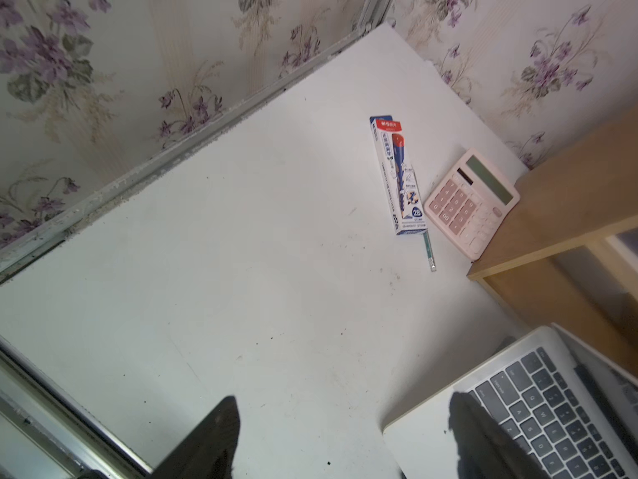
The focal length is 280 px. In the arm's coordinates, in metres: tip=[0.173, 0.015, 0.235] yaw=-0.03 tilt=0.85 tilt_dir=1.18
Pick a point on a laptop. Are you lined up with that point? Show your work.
Laptop: pixel (617, 445)
Spot straight below the gripper: (269, 364)
Gap right in the image ~ 0.332 m
Gap up in the image ~ -0.074 m
Image right, in the arm's axes = (cos(yaw), sin(yaw)) = (cos(-0.03), sin(-0.03)) = (1.000, -0.030)
Image up, in the arm's axes = (-sin(yaw), cos(yaw)) = (0.030, 1.000)
Move = gap right * image right + gap up * image up = 0.332 * (1.000, -0.030) + (-0.074) * (0.030, 1.000) = (0.330, -0.084) m
Target = tip + move = (0.173, 0.015) + (0.330, -0.084) = (0.503, -0.069) m
Distance to move = sqrt(0.330**2 + (-0.084)**2) = 0.341 m
Lined up (within 0.02 m)? 0.341 >= 0.02, so no
